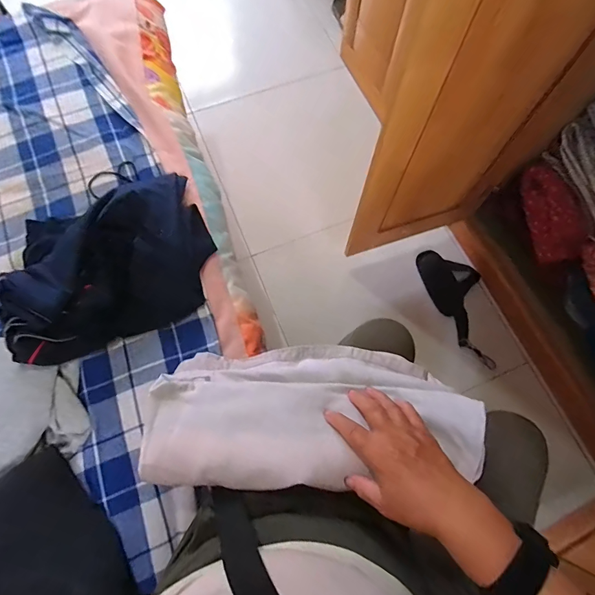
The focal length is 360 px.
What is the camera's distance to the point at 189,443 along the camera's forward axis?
40.7 cm

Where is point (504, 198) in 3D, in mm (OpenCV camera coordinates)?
(614, -294, 1077)

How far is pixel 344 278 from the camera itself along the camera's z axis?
3.548 ft

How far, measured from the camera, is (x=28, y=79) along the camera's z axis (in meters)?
0.689

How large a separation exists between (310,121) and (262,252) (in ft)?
1.882

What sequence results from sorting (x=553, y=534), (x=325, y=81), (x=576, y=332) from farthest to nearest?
1. (x=325, y=81)
2. (x=576, y=332)
3. (x=553, y=534)

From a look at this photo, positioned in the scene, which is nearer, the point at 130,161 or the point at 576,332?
the point at 130,161

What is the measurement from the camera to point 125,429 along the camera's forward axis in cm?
50.6

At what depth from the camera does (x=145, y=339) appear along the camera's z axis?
547 millimetres

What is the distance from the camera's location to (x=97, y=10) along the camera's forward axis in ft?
2.368

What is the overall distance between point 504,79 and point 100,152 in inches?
26.47

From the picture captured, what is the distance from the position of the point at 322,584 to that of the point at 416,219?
0.802 metres

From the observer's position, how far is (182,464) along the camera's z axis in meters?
0.400

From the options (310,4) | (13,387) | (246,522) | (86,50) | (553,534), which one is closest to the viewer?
(246,522)

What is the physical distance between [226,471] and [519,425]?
43.3 centimetres

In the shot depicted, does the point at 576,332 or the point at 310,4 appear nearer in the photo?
the point at 576,332

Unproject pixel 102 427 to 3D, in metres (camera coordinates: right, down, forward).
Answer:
(-0.272, 0.181, 0.507)

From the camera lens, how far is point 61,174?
24.82 inches

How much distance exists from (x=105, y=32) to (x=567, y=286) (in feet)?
3.936

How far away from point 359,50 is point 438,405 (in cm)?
121.4

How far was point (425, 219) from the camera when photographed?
3.061 ft

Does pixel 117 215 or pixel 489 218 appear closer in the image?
pixel 117 215

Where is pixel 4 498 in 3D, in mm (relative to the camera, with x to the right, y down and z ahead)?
(-372, 255, 462)
